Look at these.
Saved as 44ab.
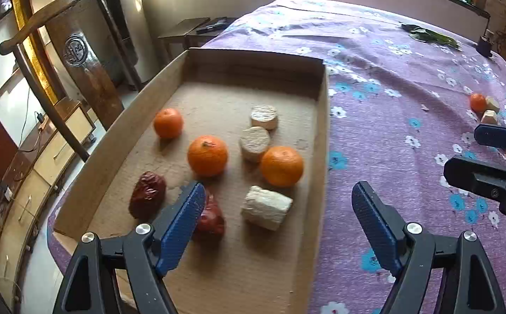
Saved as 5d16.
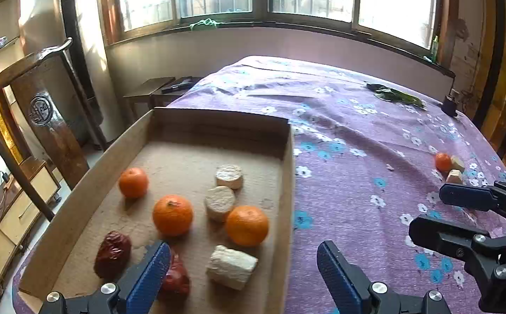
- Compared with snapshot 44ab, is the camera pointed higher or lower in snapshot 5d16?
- higher
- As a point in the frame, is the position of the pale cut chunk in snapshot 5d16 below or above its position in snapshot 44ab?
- below
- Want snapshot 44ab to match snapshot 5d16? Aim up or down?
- up
